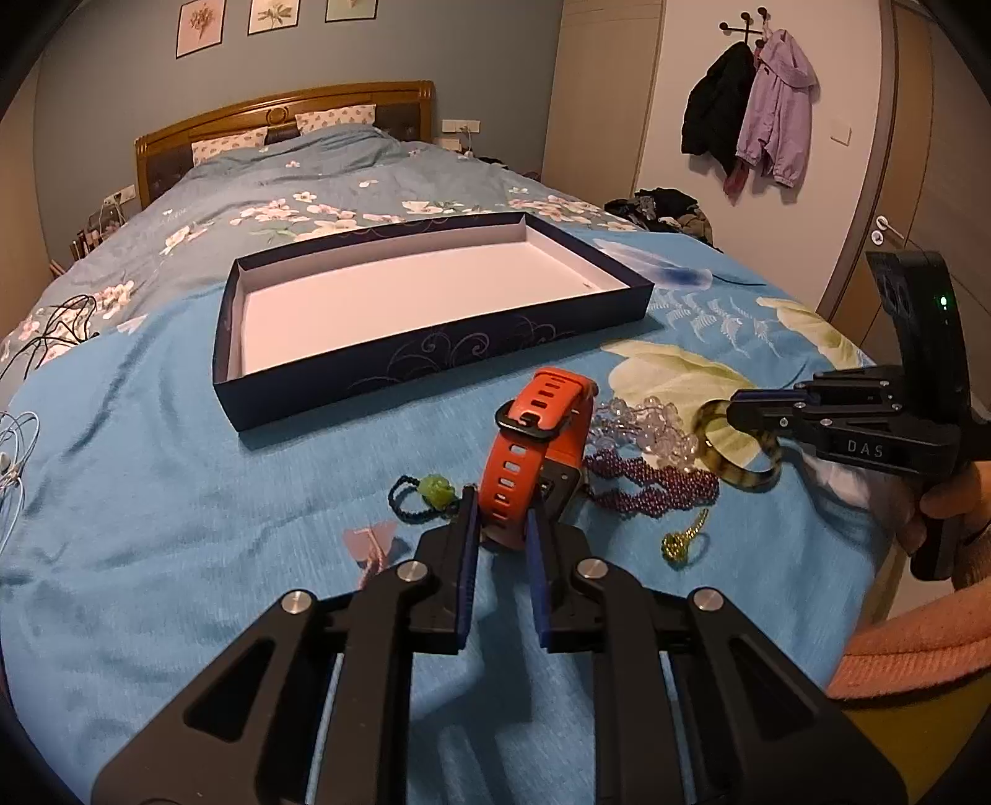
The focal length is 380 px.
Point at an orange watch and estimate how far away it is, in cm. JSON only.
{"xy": [538, 448], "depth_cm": 10.7}
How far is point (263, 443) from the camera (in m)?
0.16
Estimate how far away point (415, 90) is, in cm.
164.4
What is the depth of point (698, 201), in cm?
147.2
